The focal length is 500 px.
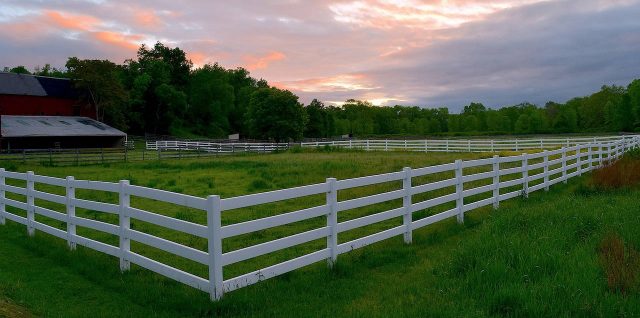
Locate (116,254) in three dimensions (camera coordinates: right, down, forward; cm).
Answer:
(-295, 138, 730)

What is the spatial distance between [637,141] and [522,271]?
1121 inches

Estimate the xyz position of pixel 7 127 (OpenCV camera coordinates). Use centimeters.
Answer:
(-3043, -307, 4909)

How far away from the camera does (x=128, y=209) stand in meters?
7.04

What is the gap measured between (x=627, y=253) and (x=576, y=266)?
871 millimetres

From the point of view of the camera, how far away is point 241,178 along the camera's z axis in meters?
20.5

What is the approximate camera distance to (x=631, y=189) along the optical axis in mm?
13211

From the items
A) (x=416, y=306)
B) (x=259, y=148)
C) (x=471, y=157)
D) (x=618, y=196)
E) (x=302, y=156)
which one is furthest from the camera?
(x=259, y=148)

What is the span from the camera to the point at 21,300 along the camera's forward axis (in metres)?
5.89

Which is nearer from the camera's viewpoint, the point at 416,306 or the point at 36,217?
the point at 416,306

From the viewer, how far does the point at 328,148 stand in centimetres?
4534

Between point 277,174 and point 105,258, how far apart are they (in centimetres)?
1254

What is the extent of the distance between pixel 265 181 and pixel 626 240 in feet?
41.5

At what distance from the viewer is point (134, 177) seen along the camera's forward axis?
22.9 m

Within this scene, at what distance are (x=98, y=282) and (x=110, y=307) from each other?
3.87 ft

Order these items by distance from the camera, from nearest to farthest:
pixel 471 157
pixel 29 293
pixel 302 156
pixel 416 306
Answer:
pixel 416 306
pixel 29 293
pixel 471 157
pixel 302 156

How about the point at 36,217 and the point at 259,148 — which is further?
the point at 259,148

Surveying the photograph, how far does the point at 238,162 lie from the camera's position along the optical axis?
93.8 ft

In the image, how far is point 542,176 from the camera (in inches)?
572

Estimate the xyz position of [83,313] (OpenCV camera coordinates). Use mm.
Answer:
(-2617, 1709, 5578)

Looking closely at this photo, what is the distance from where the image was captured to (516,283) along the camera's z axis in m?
5.54

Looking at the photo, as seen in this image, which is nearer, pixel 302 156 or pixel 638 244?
pixel 638 244

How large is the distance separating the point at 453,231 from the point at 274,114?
6828 cm
